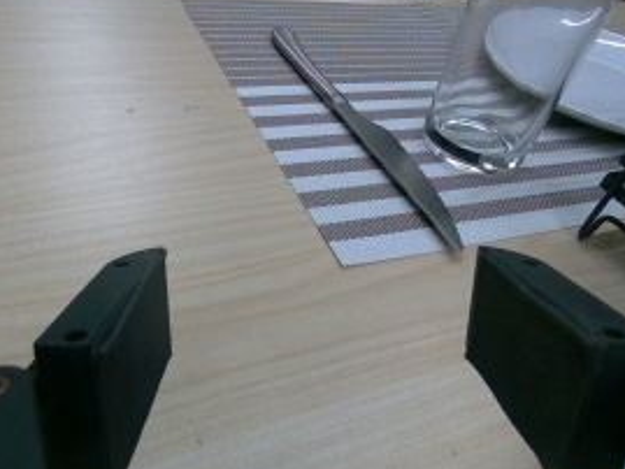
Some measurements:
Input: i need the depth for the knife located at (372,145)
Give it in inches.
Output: ~10.5 in
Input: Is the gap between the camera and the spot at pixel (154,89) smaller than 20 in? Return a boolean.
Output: true
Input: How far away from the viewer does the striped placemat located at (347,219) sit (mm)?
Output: ~225 mm
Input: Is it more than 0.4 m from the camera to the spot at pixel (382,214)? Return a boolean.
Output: false
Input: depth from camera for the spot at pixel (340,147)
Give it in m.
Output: ~0.268 m
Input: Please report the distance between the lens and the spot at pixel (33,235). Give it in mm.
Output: ~184 mm
